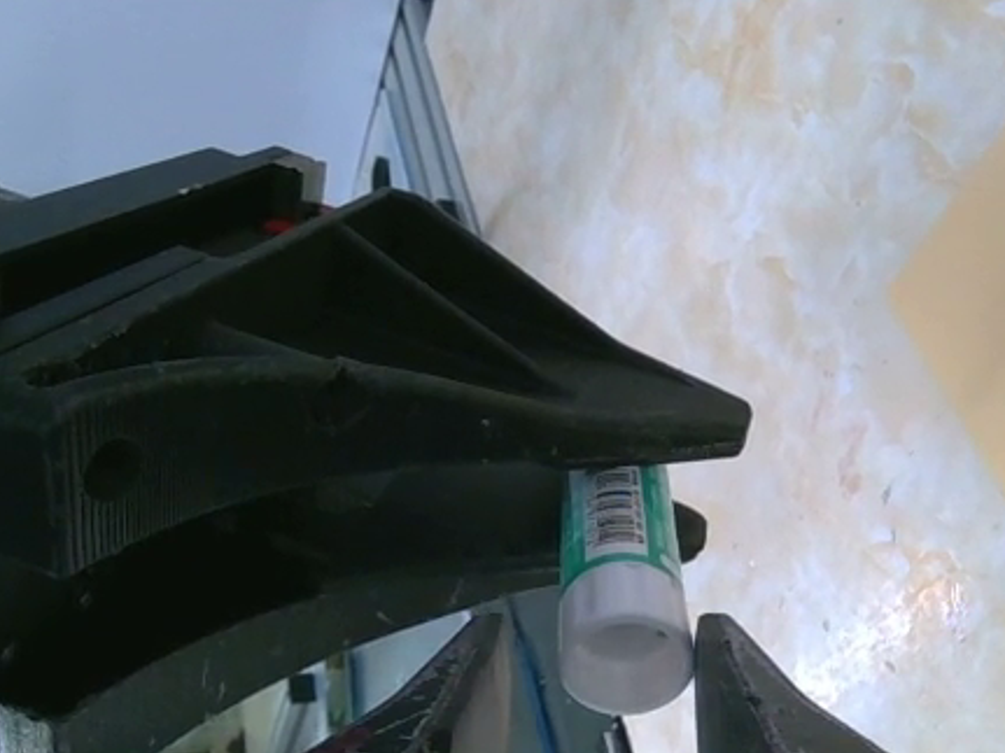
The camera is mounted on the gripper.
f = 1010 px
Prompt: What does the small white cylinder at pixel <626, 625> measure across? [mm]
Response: My estimate is 18 mm.

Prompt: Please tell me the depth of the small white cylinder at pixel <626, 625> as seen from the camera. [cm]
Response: The depth is 14.1 cm.

